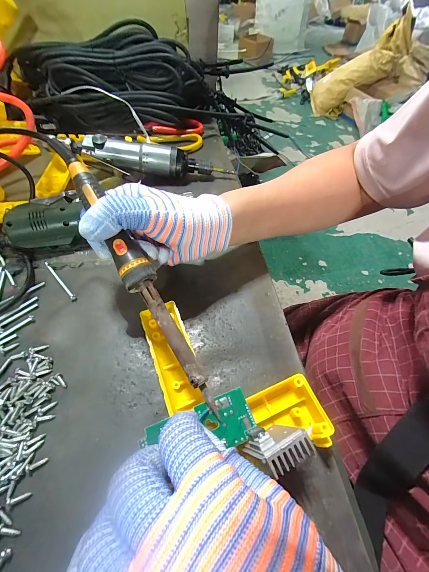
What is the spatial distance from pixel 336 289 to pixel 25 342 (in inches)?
49.33

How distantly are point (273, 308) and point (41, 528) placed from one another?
0.242m

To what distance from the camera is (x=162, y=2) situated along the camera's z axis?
420 millimetres

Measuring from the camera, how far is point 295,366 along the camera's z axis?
0.231 meters

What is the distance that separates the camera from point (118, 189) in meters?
0.219

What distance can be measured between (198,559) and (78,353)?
187mm

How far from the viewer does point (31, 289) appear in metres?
0.265

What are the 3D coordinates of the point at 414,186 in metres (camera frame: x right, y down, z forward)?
(0.181, -0.090, 0.230)

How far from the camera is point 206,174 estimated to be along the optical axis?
385mm

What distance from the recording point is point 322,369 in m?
0.312

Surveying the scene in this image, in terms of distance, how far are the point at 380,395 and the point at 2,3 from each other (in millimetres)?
677

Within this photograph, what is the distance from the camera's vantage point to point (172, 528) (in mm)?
99

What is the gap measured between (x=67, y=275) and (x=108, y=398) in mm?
145

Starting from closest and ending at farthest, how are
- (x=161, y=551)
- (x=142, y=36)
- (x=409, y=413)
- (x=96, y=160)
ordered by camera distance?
(x=161, y=551) < (x=409, y=413) < (x=96, y=160) < (x=142, y=36)

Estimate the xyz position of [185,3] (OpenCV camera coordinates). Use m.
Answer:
(-0.051, -0.495, 0.445)

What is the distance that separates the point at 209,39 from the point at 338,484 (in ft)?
2.215

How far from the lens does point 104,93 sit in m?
0.407

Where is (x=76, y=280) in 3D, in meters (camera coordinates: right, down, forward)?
(-0.149, -0.006, 0.274)

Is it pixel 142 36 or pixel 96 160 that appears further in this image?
pixel 142 36

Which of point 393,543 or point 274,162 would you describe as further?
point 274,162

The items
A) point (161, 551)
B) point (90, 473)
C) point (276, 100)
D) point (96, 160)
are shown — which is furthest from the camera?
point (276, 100)

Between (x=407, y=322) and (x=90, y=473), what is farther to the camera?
(x=407, y=322)

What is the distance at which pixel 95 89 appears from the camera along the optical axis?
15.93 inches
